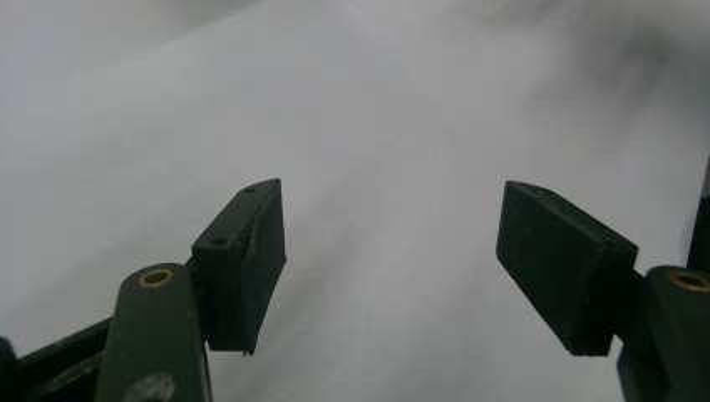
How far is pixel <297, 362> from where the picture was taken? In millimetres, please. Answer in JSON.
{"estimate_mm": 135}
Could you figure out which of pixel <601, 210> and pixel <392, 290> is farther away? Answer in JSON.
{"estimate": "pixel <601, 210>"}
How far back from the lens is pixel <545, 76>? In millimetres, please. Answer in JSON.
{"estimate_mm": 256}
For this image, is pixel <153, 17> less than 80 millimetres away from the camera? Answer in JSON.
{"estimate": false}
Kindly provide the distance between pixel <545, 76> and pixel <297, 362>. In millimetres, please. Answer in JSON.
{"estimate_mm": 247}
